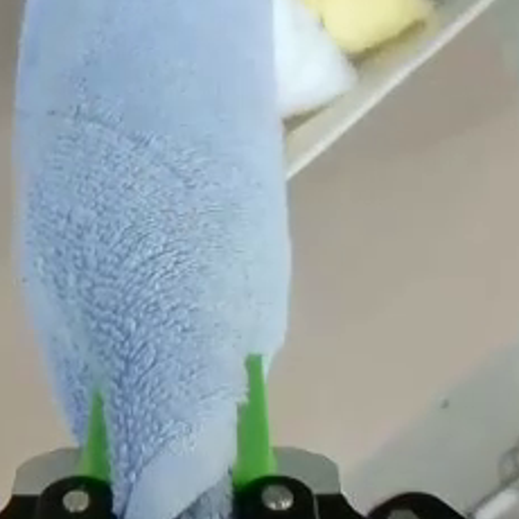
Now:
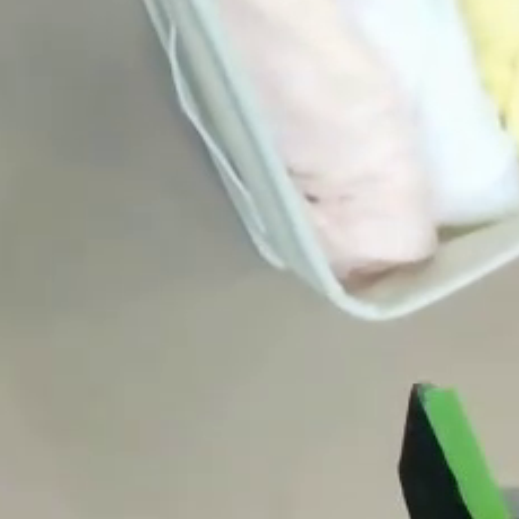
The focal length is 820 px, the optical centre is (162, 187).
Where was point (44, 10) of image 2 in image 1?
out of view
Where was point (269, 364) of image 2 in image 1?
hidden
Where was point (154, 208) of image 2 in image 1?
hidden
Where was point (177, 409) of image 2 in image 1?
hidden
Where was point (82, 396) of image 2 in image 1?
hidden
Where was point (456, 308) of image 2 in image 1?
[338, 159]
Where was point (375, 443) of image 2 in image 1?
[301, 276]
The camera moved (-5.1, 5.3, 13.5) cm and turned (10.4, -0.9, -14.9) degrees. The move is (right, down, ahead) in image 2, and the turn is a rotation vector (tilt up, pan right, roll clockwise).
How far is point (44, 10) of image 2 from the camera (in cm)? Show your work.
In image 1: out of view, so can't triangulate
Depth ~ 43.2 cm
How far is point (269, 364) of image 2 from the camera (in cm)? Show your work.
In image 1: hidden, so can't triangulate
Depth ~ 47.3 cm
